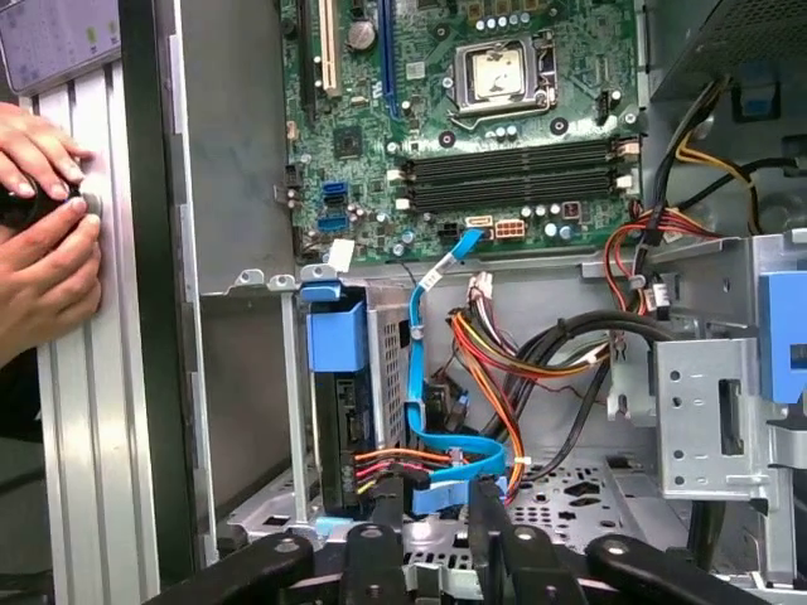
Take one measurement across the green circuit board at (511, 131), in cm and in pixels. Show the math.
Real size ≈ 24.7 cm
Edges: (288, 131), (639, 131)
Apparent size = 639 − 288 = 351 px
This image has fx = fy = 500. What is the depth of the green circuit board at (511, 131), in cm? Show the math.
Distance = focal length × real size ÷ apparent size = 500 × 24.7 ÷ 351 = 35.2 cm
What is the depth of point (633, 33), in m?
0.325
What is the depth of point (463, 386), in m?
0.370
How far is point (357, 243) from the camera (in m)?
0.368
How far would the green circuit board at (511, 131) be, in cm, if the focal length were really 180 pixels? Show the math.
Distance = focal length × real size ÷ apparent size = 180 × 24.7 ÷ 351 = 12.7 cm
